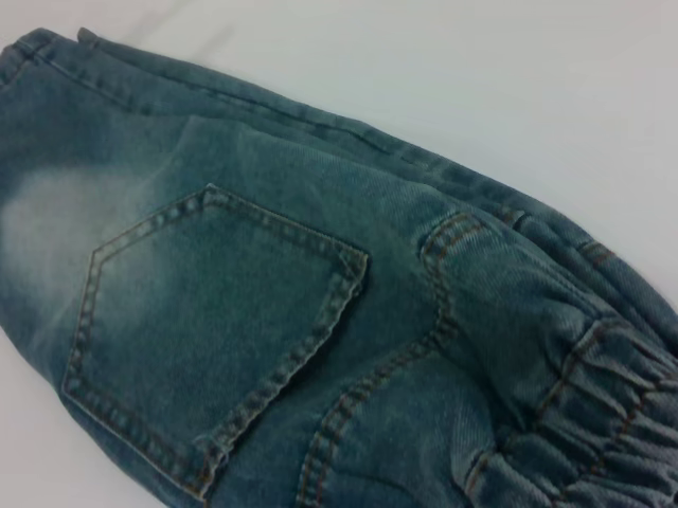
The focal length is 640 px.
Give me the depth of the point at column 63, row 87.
Approximately 452 millimeters.
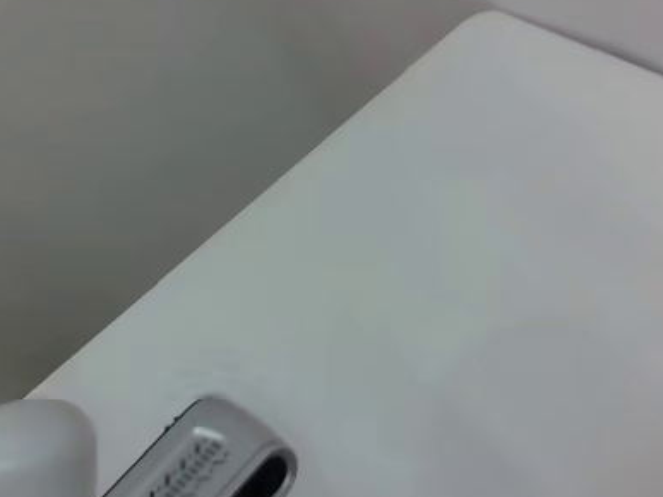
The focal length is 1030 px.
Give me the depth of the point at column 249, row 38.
Approximately 1274 millimeters.
